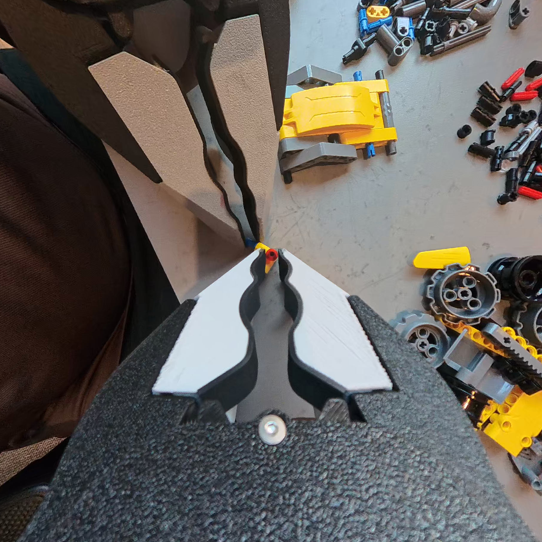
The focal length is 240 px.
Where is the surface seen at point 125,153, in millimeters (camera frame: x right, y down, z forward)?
(-57, -46, 96)

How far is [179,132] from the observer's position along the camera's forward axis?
10.0 centimetres

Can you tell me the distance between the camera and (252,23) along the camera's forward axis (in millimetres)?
93

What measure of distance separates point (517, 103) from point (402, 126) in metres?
0.084

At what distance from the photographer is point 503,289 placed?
0.157 m

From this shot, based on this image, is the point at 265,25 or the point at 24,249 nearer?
the point at 265,25

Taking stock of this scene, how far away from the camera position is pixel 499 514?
0.042 metres

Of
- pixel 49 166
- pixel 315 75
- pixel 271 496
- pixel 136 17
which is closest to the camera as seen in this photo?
pixel 271 496

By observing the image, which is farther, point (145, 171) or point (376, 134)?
point (376, 134)

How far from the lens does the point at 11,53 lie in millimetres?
272

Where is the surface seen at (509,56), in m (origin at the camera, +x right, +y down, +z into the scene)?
(0.168, -0.150, 0.169)

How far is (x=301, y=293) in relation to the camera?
0.323ft

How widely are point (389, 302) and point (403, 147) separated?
10.8 cm

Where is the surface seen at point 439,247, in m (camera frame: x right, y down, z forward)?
(0.118, -0.016, 0.166)

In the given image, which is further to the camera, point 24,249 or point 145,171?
point 24,249

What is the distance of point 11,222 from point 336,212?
21.2cm

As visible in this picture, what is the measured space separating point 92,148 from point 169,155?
0.234m

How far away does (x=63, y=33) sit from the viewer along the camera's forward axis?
75 mm

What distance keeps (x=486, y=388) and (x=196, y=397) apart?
0.632 ft

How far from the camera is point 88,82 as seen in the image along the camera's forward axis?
8.2 cm

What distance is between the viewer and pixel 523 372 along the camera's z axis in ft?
0.482

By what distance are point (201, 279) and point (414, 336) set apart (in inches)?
5.80

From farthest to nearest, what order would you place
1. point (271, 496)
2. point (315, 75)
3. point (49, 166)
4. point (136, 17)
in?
point (49, 166)
point (315, 75)
point (136, 17)
point (271, 496)
